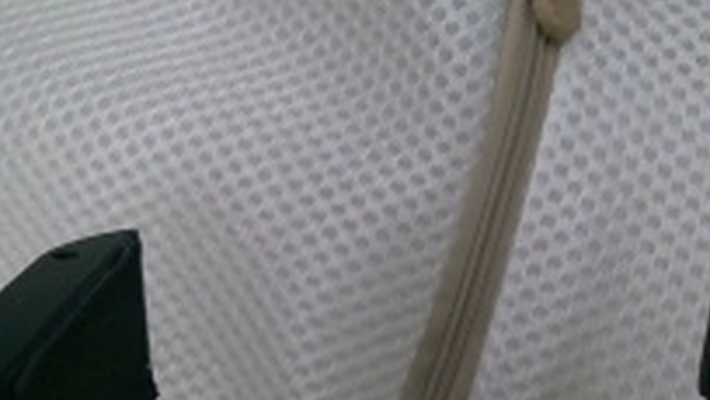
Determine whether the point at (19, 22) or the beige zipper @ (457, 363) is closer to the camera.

The beige zipper @ (457, 363).

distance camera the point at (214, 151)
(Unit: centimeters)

18.1 centimeters.

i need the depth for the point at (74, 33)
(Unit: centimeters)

20.5 centimeters.

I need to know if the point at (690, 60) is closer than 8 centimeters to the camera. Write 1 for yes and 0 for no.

0

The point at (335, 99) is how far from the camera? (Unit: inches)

7.0 inches.

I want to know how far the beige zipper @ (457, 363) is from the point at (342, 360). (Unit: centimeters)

2.4 centimeters.

